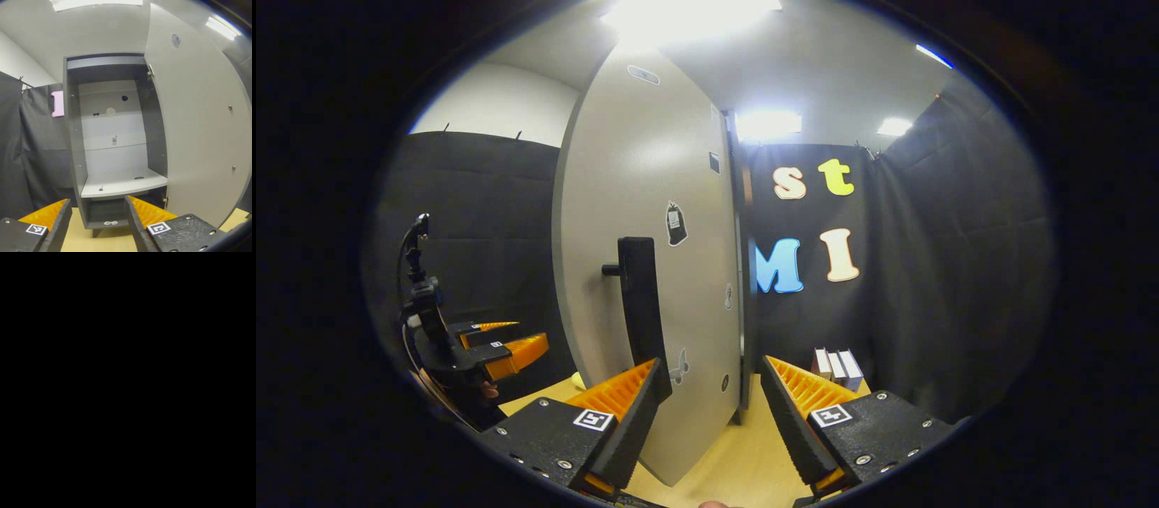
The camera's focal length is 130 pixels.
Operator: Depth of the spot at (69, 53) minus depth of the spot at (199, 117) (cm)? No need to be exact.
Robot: The depth of the spot at (69, 53) minus the depth of the spot at (199, 117) comes out to 179 cm.
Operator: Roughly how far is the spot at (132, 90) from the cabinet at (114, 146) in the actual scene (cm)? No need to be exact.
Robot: A straight line from the spot at (132, 90) to the cabinet at (114, 146) would be 41 cm long.
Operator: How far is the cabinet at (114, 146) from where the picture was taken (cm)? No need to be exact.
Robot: The cabinet at (114, 146) is at a depth of 70 cm.
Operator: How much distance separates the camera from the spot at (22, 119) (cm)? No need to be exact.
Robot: The distance between the lens and the spot at (22, 119) is 91 cm.
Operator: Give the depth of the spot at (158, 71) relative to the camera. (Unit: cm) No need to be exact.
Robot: The spot at (158, 71) appears at a camera distance of 48 cm.
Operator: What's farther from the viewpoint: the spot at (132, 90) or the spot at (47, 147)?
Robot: Checking the spot at (132, 90) against the spot at (47, 147), the farther from the camera turns out to be the spot at (47, 147).
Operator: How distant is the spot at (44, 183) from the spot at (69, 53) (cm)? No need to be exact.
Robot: The spot at (44, 183) lies at a distance from the spot at (69, 53) of about 271 cm.
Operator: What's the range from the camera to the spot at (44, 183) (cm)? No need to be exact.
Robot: Seen from the camera, the spot at (44, 183) lies at a depth of 82 cm.
